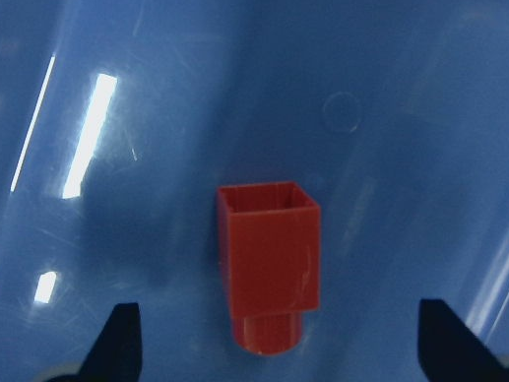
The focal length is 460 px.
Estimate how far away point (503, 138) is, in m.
0.190
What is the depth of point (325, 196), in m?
0.182
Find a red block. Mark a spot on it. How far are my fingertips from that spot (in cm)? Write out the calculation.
Where the fingertips would meet: at (276, 311), depth ≈ 16.0 cm
Red block: at (271, 259), depth ≈ 15.2 cm
Ahead = object depth - fingertip depth = 15.2 - 16.0 = -0.8 cm
Right of the fingertips ≈ -0.2 cm
Down from the fingertips ≈ -2.0 cm
Distance = √(ahead² + right² + down²) = √((-0.8)² + (-0.2)² + (-2.0)²) = 2.2 cm
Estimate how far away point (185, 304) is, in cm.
18.1
